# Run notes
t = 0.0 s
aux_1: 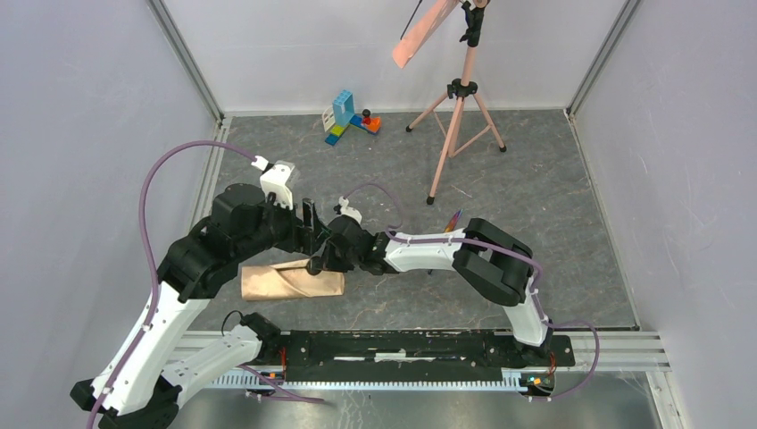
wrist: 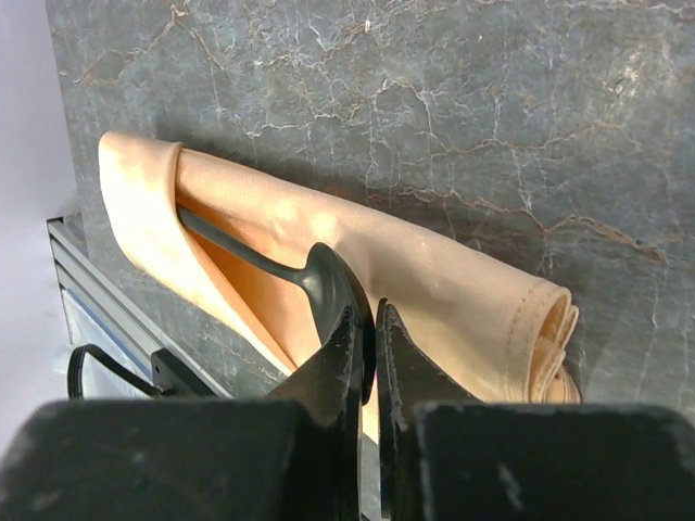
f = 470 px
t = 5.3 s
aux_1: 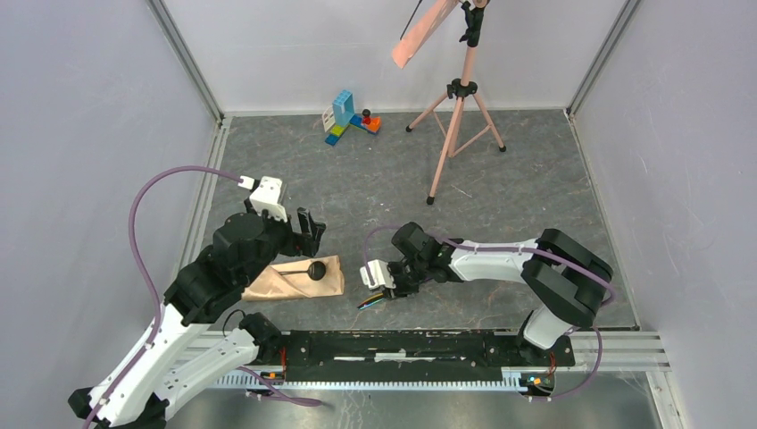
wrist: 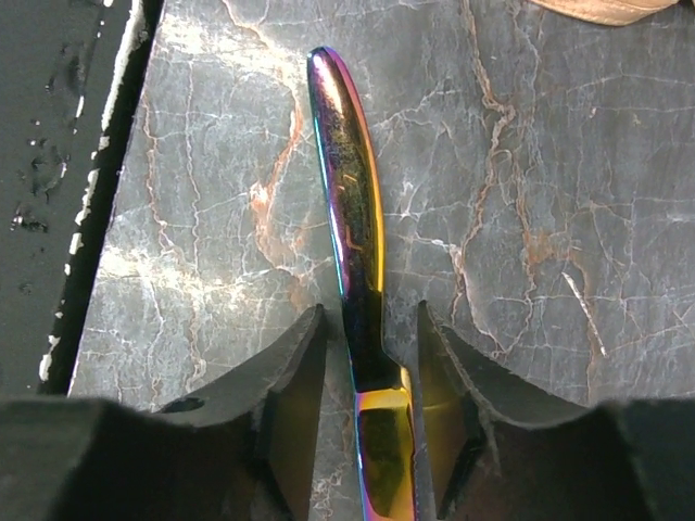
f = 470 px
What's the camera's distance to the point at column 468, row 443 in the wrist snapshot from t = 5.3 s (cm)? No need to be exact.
7

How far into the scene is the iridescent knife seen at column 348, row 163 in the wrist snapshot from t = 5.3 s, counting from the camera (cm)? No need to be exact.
14

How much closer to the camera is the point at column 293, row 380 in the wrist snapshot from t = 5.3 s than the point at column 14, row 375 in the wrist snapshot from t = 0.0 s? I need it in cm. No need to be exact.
43

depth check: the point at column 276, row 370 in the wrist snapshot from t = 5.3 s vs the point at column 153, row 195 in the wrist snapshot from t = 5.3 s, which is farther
point at column 153, row 195 in the wrist snapshot from t = 5.3 s

